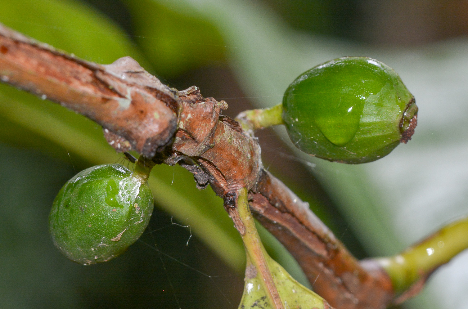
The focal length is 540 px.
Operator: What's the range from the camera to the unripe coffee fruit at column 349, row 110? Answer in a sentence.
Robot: The unripe coffee fruit at column 349, row 110 sits about 58 mm away.
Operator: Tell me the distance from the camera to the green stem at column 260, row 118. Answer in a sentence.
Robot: The camera is 65 mm from the green stem at column 260, row 118.
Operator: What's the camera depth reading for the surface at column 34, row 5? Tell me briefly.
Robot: Looks like 79 mm.
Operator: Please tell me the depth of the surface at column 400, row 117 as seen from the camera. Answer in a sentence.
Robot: I'd estimate 58 mm.
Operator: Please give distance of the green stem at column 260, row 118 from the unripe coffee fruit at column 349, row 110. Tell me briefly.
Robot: roughly 11 mm
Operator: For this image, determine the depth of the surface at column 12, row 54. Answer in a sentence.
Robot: It's about 39 mm away.
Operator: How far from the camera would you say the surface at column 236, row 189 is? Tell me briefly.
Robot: Approximately 55 mm.
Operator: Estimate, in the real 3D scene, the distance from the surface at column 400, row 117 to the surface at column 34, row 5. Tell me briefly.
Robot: ~54 mm
